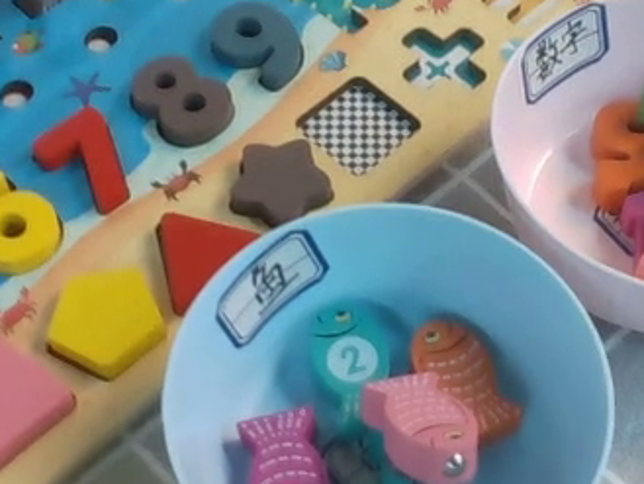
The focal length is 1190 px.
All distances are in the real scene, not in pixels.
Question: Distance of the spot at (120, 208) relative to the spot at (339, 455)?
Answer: About 11.9 cm.

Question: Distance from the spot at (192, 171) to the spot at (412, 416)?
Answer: I get 12.9 cm.

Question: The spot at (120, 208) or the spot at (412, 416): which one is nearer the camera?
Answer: The spot at (412, 416).

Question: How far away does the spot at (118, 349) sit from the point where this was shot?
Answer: The spot at (118, 349) sits about 36.8 cm away.

